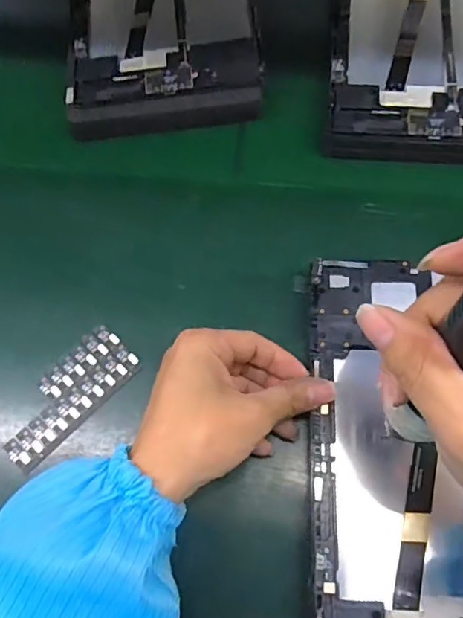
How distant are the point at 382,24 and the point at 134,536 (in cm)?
40.0

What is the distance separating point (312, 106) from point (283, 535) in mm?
318

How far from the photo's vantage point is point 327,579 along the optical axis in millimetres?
279

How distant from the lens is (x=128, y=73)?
41.6cm

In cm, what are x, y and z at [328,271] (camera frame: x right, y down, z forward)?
(6.2, -2.4, 33.9)

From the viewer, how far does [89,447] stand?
0.34 m

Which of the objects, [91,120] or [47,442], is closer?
[47,442]

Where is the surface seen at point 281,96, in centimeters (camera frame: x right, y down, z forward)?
(4.0, -16.9, 42.8)

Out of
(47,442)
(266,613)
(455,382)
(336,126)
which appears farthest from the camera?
(336,126)

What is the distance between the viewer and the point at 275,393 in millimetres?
296

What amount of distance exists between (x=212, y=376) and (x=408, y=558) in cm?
14.6

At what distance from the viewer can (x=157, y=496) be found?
9.99 inches

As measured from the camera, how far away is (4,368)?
0.36 metres

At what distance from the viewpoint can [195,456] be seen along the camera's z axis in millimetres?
263

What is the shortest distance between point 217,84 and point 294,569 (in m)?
0.34

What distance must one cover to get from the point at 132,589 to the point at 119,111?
0.33 m

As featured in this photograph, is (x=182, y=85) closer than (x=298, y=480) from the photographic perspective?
No

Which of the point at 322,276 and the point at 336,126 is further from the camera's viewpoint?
the point at 336,126

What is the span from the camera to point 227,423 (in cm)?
27.3

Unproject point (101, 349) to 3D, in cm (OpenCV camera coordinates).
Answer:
(-8.7, 2.7, 35.9)

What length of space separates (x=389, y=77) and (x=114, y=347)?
0.28 meters

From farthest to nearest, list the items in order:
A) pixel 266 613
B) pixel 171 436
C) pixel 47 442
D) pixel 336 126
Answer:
1. pixel 336 126
2. pixel 47 442
3. pixel 266 613
4. pixel 171 436

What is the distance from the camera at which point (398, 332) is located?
194mm
